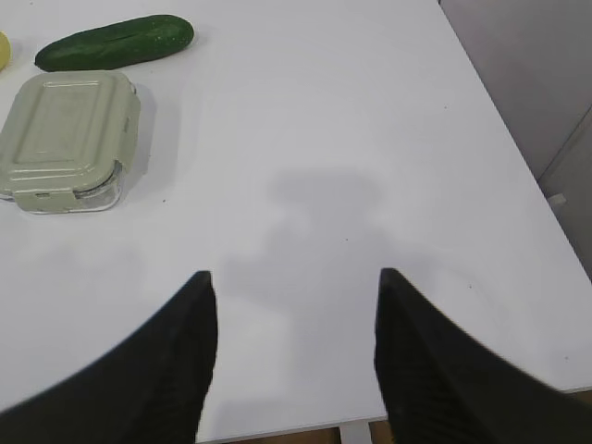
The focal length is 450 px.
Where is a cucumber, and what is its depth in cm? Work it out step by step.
Location: (151, 37)
Endpoints: (35, 64), (192, 28)
Span in the image = sqrt((192 - 35)^2 + (64 - 28)^2) = 161 px
True span: about 17.2 cm
Distance from the camera = focal length * true span / span in the image = 450 * 17.2 / 161 = 48.1 cm
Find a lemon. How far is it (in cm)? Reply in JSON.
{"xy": [5, 45], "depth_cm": 49.4}
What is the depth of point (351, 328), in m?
0.340
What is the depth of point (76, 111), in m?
0.379
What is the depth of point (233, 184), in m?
0.418
